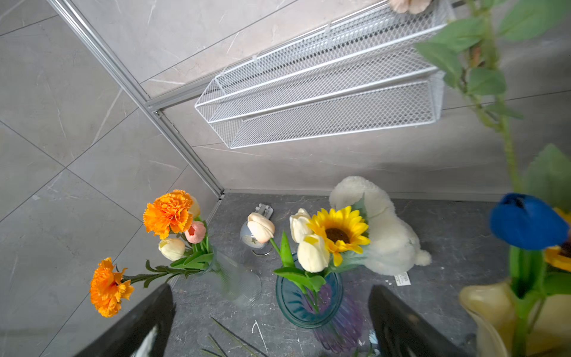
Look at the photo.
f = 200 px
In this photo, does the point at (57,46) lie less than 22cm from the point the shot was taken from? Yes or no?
No
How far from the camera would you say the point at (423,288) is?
Roughly 40.6cm from the viewpoint.
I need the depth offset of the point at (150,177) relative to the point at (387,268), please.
by 28.3cm
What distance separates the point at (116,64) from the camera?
That's 59.7cm.
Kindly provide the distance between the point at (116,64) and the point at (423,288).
Approximately 95.9cm.
